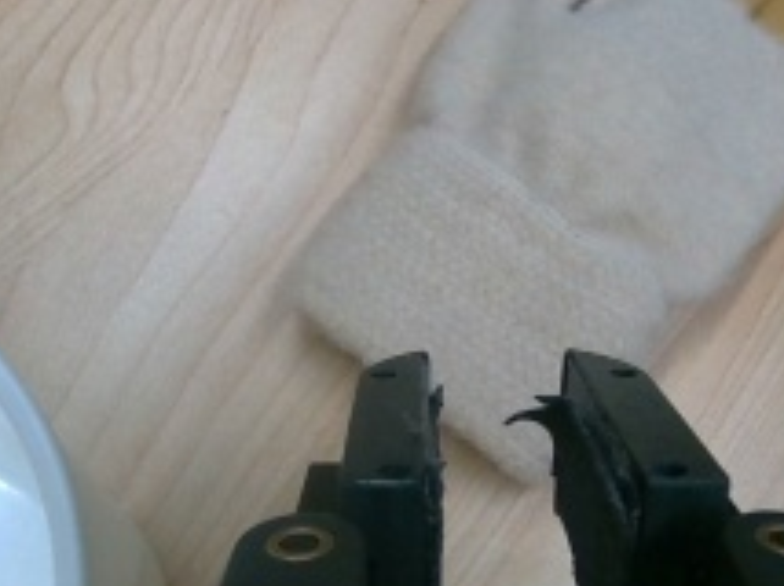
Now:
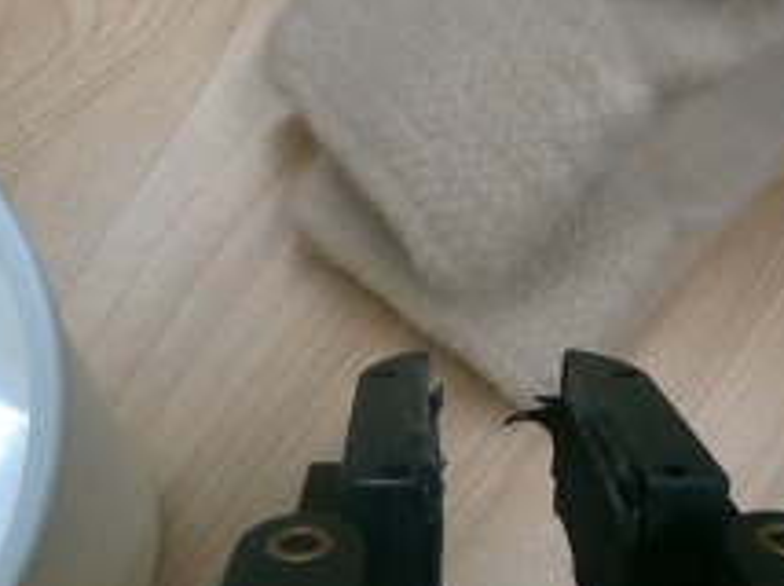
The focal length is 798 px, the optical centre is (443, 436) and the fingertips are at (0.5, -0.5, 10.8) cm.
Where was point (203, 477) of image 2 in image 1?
[211, 560]
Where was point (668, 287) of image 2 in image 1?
[659, 352]
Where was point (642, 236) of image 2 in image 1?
[634, 312]
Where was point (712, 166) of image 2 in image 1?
[698, 234]
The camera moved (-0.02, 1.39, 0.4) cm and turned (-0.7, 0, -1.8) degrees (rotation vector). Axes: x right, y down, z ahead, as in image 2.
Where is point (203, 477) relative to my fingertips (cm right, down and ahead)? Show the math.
In image 1: (211, 560)
Lens distortion: small
With the camera's turn undone = (211, 560) rotated by (0.7, 0, 1.8) degrees = (208, 543)
Shift in y = 543 − 477 = 66 px
Pixels from centre = 543 − 436 = 107 px
Depth = (focal length × move down − pixels from centre × move ahead) / shift = (798 × 1.39 − 107 × 0.4) / 66 = (1109.22 − 42.8) / 66 = 1066.42 / 66 = 16.2 cm
Right of the camera = (x − centre x) × depth / focal length = (203 − 443) × 16.2 / 798 = -4.9 cm
Down from the camera = (y − centre y) × depth / focal length = (477 − 436) × 16.2 / 798 = 0.8 cm
Offset = (right, down, depth) − fingertips = (-4.9, 0.8, 16.2) − (0.5, -0.5, 10.8) = (-5.4, 1.3, 5.4) cm
Between the fingers? no
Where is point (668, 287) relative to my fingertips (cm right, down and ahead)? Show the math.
In image 1: (659, 352)
Lens distortion: small
With the camera's turn undone = (659, 352) rotated by (0.7, 0, 1.8) degrees = (662, 349)
Shift in y = 349 − 287 = 62 px
Pixels from centre = 349 − 436 = -87 px
Depth = (focal length × move down − pixels from centre × move ahead) / shift = (798 × 1.39 − (-87) × 0.4) / 62 = (1109.22 − (-34.8)) / 62 = 1144.02 / 62 = 18.5 cm
Right of the camera = (x − centre x) × depth / focal length = (668 − 443) × 18.5 / 798 = 5.2 cm
Down from the camera = (y − centre y) × depth / focal length = (287 − 436) × 18.5 / 798 = -3.5 cm
Offset = (right, down, depth) − fingertips = (5.2, -3.5, 18.5) − (0.5, -0.5, 10.8) = (4.7, -3.0, 7.7) cm
Between the fingers? no
